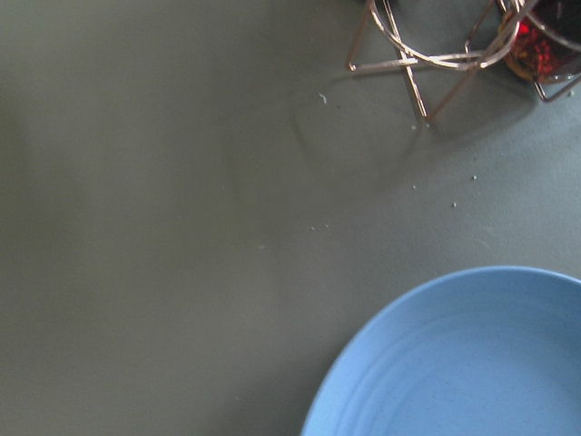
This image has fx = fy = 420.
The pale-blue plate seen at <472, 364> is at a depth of 0.230 metres.
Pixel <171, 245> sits 0.233 metres from the camera.
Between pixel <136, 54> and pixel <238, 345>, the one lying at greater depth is pixel <136, 54>.
